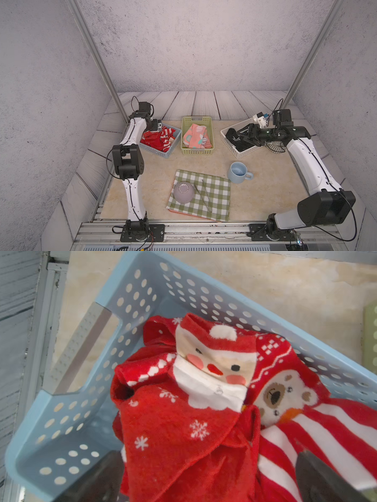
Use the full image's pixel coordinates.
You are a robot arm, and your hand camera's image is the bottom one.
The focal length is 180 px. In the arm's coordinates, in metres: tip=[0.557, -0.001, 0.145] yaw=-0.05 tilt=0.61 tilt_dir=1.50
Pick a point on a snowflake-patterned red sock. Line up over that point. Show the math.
Snowflake-patterned red sock: pixel (177, 435)
Spot straight below the gripper: (203, 433)
Gap right in the image ≈ -0.020 m
Gap up in the image ≈ -0.002 m
Image right, in the arm's axes = (cos(yaw), sin(yaw)) = (cos(-0.05), sin(-0.05)) = (0.999, -0.050)
Image up, in the arm's axes = (-sin(yaw), cos(yaw)) = (0.050, 0.999)
Move = gap right × image right + gap up × image up = -0.020 × (0.999, -0.050) + (-0.002) × (0.050, 0.999) = (-0.020, -0.001) m
Goal = tip + move = (0.557, -0.001) + (-0.020, -0.001) = (0.537, -0.002) m
Distance to move = √((-0.020)² + (-0.001)²) = 0.02002 m
Lined up before moving (within 0.02 m)? 0.02002 ≥ 0.02, so no
